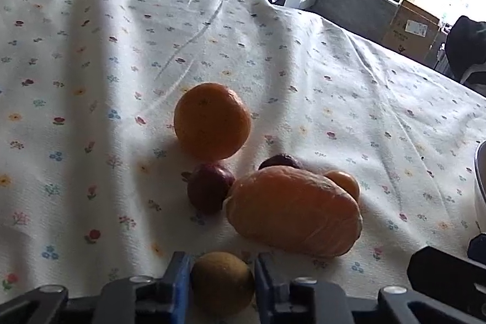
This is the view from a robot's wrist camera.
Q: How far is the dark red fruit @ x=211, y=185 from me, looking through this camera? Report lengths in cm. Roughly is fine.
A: 19 cm
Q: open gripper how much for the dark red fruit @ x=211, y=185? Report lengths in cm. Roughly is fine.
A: 2 cm
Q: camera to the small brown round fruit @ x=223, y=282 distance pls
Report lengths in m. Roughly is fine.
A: 0.13 m
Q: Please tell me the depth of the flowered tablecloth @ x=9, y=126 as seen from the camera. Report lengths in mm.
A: 204 mm
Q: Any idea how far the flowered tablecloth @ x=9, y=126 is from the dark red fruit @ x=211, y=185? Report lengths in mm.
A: 117 mm
